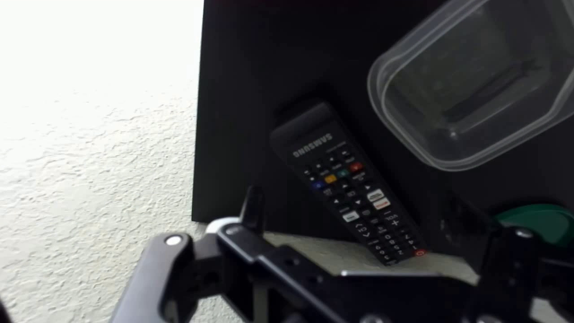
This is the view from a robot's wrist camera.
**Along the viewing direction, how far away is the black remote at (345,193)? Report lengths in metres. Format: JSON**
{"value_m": 0.22}

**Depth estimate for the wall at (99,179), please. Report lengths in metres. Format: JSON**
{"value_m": 0.28}

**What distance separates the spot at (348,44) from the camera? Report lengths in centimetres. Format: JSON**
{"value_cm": 17}

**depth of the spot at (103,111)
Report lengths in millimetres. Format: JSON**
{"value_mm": 342}

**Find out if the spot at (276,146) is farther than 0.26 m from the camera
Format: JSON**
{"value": false}

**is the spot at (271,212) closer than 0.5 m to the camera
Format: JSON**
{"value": true}

